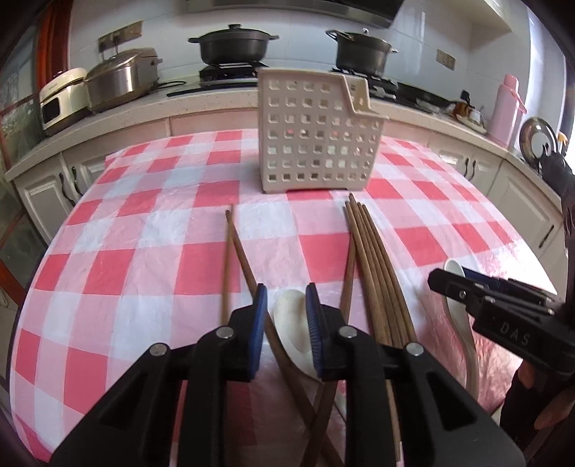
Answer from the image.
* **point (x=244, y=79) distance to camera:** 53.1 centimeters
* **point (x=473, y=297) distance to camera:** 10.6 centimeters
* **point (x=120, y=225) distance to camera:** 21.3 centimeters
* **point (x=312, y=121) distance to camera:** 20.7 centimeters
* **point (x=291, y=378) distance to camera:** 12.0 centimeters
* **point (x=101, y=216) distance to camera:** 22.4 centimeters
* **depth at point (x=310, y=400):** 10.9 centimeters
